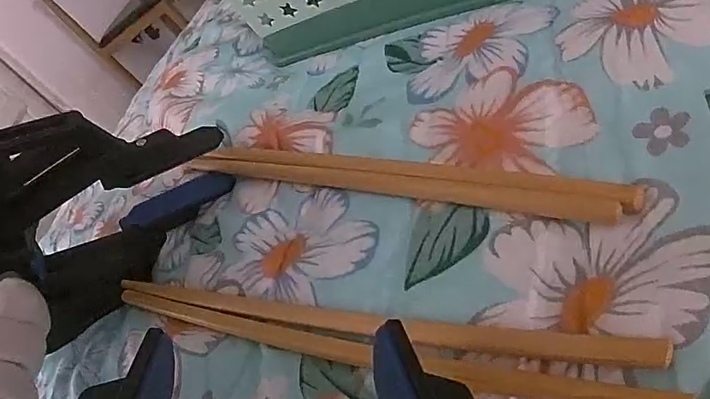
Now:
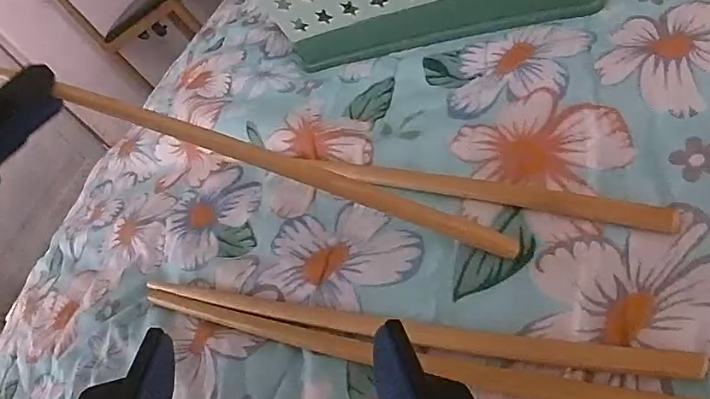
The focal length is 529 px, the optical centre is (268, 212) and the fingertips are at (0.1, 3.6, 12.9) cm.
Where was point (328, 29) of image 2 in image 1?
[294, 22]
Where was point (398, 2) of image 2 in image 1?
out of view
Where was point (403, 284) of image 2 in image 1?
[357, 275]
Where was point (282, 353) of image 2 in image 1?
[241, 348]
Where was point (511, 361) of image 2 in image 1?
[464, 352]
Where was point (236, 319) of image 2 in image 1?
[202, 316]
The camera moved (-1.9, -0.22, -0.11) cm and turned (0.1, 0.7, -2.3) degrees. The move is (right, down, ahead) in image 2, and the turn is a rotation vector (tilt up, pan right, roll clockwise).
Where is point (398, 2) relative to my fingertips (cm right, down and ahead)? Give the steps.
Same point in image 1: out of view, so can't triangulate
Estimated depth ≈ 25.2 cm
Right of the camera ≈ 6.7 cm
Down from the camera ≈ -10.8 cm
Offset = (right, down, depth) − fingertips = (6.7, -10.8, 25.2) − (0.1, 3.6, 12.9) = (6.6, -14.4, 12.3) cm
Between the fingers? no
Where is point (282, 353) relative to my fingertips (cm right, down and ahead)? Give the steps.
Same point in image 1: (241, 348)
Lens distortion: small
With the camera's turn undone = (241, 348) rotated by (-0.1, -0.7, 2.3) degrees = (229, 348)
Disparity in x = 229 − 282 = -53 px
Pixels from centre = 229 − 268 = -39 px
Depth = (focal length × move right − pixels from centre × move ahead) ÷ disparity = (529 × (-1.9) − (-39) × (-0.11)) ÷ (-53) = (-1005.1 − 4.29) ÷ (-53) = -1009.39 ÷ (-53) = 19.0 cm
Right of the camera = (x − centre x) × depth ÷ focal length = (282 − 268) × 19.0 ÷ 529 = 0.5 cm
Down from the camera = (y − centre y) × depth ÷ focal length = (353 − 212) × 19.0 ÷ 529 = 5.1 cm
Offset = (right, down, depth) − fingertips = (0.5, 5.1, 19.0) − (0.1, 3.6, 12.9) = (0.4, 1.5, 6.1) cm
Between the fingers? no
